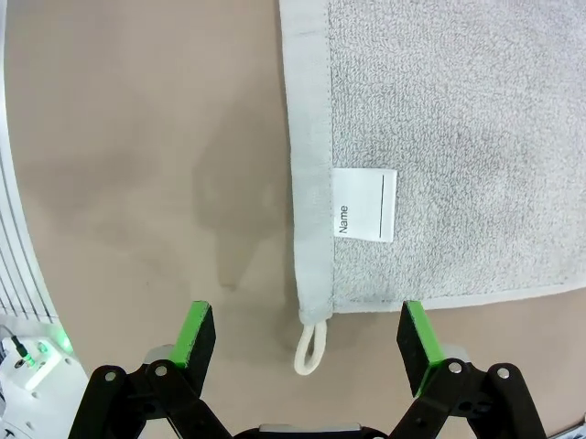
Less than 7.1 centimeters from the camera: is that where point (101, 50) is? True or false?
False

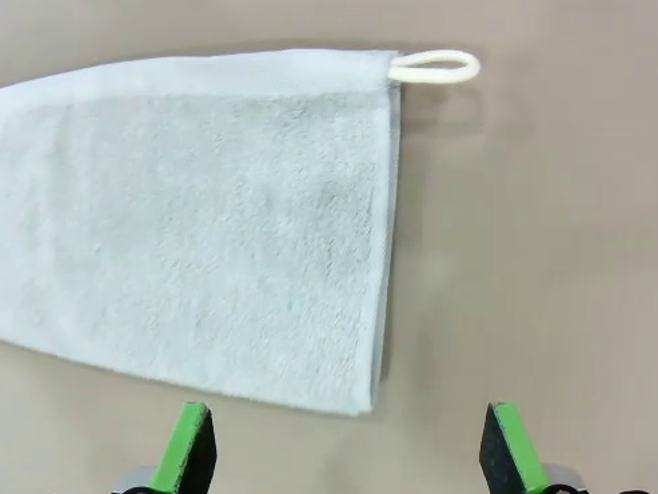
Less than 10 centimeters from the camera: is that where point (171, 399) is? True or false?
False

